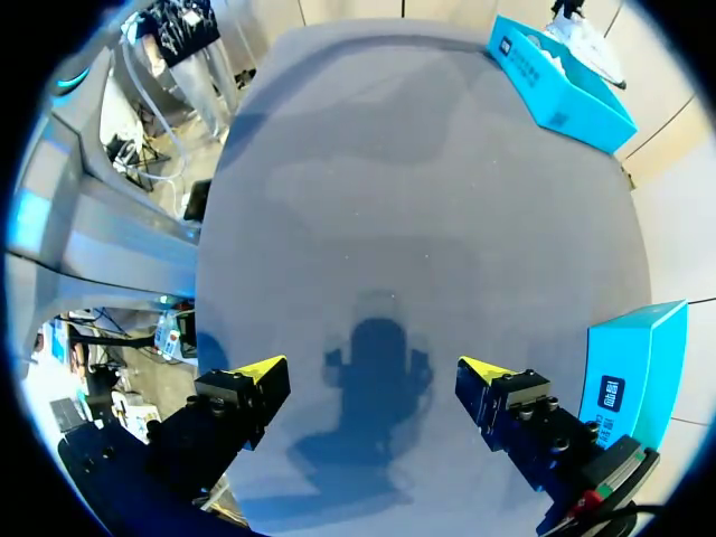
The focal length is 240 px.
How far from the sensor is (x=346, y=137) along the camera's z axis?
0.33 meters

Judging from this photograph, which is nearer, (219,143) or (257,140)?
(257,140)

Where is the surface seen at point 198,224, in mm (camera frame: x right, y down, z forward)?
(-761, -222, 802)

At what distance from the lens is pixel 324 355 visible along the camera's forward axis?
28.2 centimetres

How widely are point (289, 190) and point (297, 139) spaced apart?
105 millimetres

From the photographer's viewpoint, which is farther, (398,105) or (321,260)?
(398,105)

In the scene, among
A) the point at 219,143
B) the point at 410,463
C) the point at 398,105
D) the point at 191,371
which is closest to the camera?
the point at 410,463

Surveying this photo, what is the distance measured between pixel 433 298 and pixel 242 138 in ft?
1.45

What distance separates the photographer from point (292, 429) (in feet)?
0.87

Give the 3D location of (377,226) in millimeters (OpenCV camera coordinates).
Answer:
(5, -64, 305)

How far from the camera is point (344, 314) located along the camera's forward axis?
0.29m

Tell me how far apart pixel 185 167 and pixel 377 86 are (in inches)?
71.81

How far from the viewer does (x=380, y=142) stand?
1.071 ft

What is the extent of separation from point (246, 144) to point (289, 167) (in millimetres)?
125

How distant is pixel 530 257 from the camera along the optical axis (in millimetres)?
288

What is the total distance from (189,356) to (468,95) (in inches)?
47.87

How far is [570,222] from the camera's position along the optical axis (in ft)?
0.96

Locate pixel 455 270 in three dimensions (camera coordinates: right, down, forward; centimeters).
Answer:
(10.6, -0.7, 29.1)

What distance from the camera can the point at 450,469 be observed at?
0.25 meters

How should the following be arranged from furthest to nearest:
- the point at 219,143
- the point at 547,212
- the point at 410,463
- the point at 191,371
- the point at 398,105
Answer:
the point at 219,143, the point at 191,371, the point at 398,105, the point at 547,212, the point at 410,463

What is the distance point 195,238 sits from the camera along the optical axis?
605 millimetres

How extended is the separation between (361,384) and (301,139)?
385mm

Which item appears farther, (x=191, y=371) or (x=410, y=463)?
(x=191, y=371)
